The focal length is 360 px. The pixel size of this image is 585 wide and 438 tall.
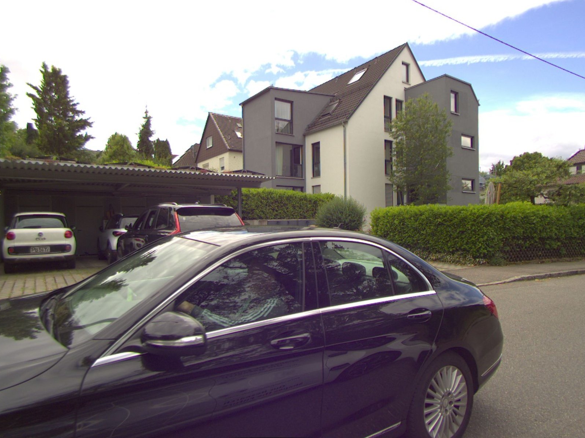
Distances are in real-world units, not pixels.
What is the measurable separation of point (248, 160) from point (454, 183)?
46.5 feet

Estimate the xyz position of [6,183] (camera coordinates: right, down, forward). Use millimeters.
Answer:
(-10164, -1222, 12259)

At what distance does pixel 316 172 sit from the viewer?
2692 centimetres

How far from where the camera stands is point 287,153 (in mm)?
27629

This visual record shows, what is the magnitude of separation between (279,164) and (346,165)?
23.9ft

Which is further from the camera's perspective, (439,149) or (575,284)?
(439,149)

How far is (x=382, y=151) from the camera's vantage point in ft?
81.3

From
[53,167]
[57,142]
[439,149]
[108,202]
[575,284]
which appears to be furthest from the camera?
[57,142]

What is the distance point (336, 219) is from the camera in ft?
57.1

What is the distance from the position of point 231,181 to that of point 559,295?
11083 millimetres

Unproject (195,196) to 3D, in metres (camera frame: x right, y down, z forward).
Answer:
(-4.94, -1.07, 17.99)

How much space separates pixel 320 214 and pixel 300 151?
364 inches

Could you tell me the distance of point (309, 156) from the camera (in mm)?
25569

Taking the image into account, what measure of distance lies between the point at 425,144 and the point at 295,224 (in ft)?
29.5

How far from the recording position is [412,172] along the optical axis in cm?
2176

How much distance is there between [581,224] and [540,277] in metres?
7.50

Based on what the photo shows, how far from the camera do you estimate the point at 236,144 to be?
122ft

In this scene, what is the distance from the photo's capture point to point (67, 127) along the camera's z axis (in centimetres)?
2756

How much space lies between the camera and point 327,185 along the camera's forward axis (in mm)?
24075

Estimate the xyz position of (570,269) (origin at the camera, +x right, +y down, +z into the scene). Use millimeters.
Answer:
(8412, 1485, 11386)

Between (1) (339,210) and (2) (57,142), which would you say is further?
(2) (57,142)

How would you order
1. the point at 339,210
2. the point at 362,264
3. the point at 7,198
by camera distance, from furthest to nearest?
the point at 339,210 > the point at 7,198 > the point at 362,264
